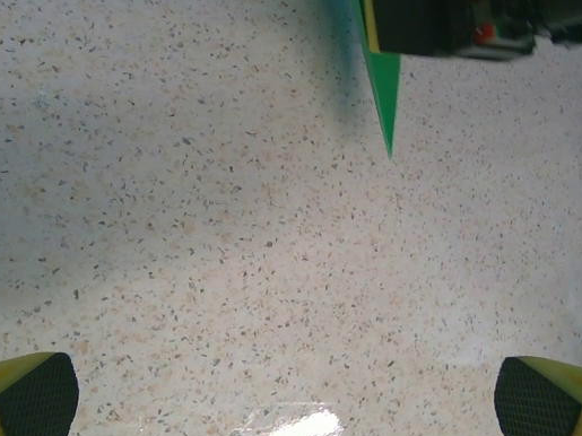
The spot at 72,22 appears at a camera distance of 22.4 centimeters.
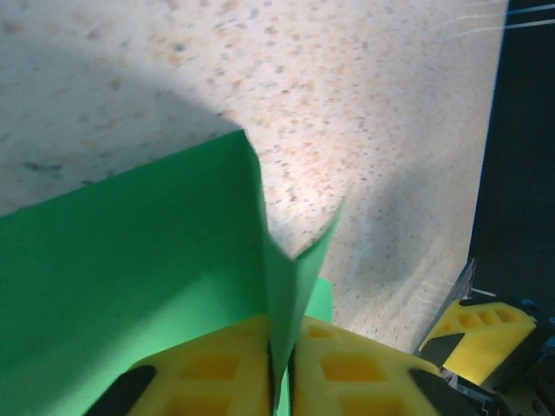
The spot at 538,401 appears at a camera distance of 19.9 centimeters.
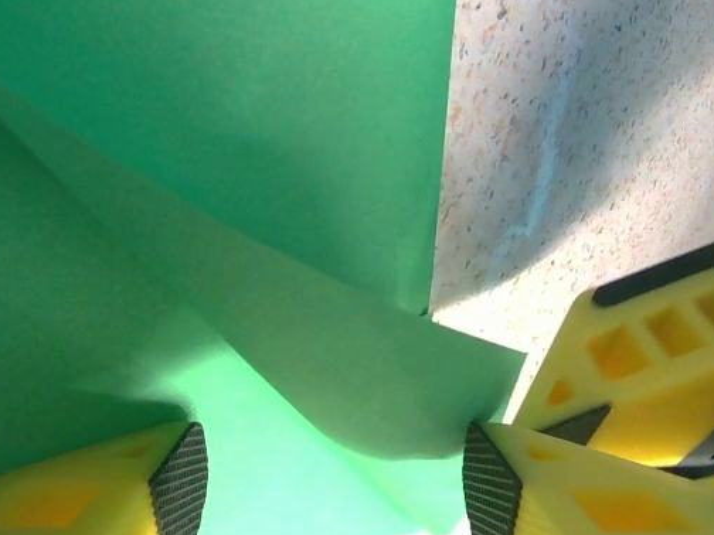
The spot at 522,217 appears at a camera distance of 16.0 centimeters.
